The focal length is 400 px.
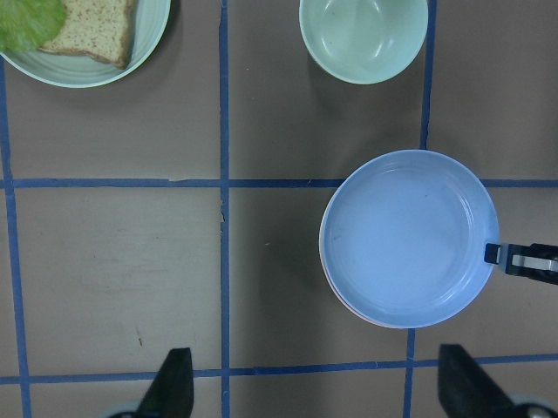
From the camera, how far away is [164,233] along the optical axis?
48.3 centimetres

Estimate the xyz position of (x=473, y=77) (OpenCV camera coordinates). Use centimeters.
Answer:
(23.4, -16.1, 49.3)

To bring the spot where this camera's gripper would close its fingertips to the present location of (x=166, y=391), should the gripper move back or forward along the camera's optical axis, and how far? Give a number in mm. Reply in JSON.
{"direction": "back", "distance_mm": 43}

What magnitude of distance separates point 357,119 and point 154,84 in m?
0.24

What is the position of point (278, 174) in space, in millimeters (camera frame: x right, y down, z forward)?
(-5, -41, 487)

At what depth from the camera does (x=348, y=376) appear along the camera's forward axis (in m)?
0.53

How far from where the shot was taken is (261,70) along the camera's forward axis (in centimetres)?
46.9

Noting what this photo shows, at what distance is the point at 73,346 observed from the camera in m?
0.49

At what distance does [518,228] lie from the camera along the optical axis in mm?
527

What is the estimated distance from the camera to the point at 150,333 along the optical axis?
1.634ft

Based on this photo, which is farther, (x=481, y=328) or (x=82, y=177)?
(x=481, y=328)

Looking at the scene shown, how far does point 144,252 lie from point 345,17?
0.36 m

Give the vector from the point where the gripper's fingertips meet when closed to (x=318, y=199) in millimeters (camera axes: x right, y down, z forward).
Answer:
(32, -69, 336)

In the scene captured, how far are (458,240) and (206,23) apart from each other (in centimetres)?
39.7

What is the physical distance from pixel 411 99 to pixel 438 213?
14.4 centimetres

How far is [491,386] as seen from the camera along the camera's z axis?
0.12 meters

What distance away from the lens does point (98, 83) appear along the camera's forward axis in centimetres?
43.4

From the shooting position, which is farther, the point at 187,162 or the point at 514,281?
the point at 514,281

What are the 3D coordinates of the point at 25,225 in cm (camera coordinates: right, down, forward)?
(-29.8, 2.0, 46.7)

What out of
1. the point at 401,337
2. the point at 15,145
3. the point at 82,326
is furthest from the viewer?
the point at 401,337

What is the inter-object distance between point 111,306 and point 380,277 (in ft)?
1.09

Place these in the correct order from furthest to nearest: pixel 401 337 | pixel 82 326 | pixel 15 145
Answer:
pixel 401 337 > pixel 82 326 > pixel 15 145

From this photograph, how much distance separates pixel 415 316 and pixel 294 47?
354 mm

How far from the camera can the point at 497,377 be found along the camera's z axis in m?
0.56

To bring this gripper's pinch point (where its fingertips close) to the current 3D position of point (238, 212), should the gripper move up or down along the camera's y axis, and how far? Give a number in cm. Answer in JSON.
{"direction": "up", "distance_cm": 5.4}

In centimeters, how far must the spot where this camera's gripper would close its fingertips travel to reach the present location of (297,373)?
39.7

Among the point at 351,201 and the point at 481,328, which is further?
the point at 481,328
